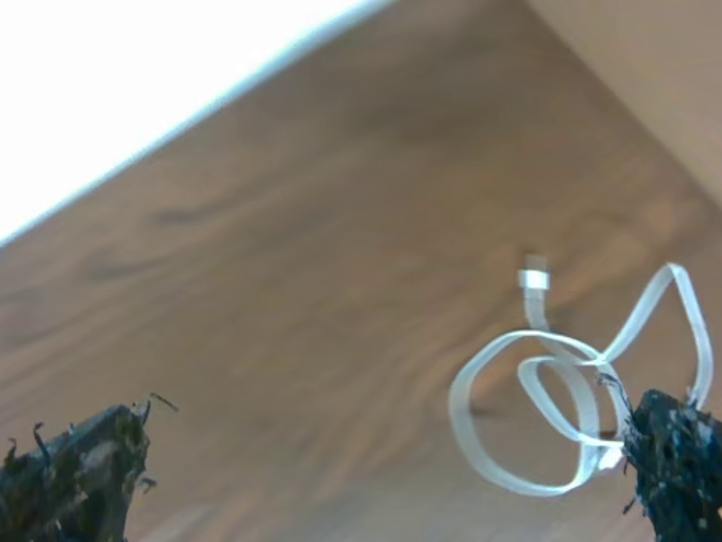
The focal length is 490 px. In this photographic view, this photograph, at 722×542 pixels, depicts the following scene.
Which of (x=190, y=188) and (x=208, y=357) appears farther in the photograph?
(x=190, y=188)

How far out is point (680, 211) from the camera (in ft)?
1.246

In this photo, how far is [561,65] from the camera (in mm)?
425

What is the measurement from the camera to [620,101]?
1.342 ft

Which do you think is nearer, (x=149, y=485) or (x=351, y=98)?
(x=149, y=485)

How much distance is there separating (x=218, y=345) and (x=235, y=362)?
21mm

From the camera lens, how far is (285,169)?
0.440 metres

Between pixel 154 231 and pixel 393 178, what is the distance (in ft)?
0.724

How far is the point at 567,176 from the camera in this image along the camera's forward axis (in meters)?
0.400

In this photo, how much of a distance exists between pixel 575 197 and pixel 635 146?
0.068m

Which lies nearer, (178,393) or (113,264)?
(178,393)

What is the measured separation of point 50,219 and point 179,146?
140 millimetres

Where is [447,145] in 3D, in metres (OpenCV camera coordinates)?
(0.076, -0.109, 0.423)

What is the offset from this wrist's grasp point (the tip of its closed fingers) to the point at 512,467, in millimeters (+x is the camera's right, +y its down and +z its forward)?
(109, 110, 260)

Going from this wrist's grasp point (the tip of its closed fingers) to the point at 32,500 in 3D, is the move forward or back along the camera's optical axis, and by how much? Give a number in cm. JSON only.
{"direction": "back", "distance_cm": 3.5}

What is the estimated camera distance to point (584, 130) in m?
0.408

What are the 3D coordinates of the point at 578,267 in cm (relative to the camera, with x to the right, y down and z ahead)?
(17.2, -0.3, 38.1)

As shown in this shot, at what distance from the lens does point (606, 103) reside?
0.411m

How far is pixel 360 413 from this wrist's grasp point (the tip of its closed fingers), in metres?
0.295

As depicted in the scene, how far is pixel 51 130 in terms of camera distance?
395 mm

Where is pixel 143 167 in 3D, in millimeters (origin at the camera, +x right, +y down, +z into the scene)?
(-204, -97, 463)

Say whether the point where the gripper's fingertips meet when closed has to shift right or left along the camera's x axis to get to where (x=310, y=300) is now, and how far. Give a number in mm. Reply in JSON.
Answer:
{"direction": "left", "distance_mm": 44}

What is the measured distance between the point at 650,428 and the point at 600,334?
310 mm

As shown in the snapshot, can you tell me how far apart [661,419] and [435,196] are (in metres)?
0.341

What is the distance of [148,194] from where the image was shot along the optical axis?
0.455 meters
